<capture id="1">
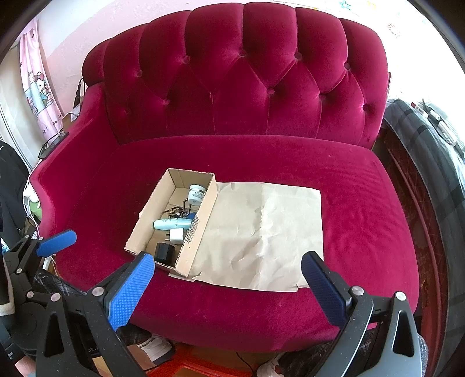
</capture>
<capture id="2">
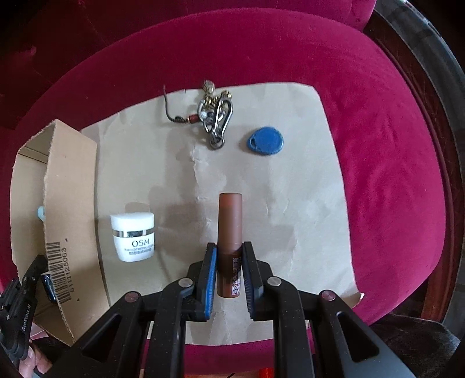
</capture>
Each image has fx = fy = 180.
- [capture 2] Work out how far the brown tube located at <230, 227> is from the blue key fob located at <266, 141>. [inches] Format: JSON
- {"value_in": 3.1}
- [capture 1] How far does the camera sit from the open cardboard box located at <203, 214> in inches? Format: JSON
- {"value_in": 12.7}
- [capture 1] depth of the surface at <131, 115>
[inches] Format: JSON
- {"value_in": 20.5}
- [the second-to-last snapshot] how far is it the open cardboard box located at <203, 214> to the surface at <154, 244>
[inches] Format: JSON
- {"value_in": 4.8}
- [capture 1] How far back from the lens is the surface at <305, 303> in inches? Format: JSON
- {"value_in": 9.7}
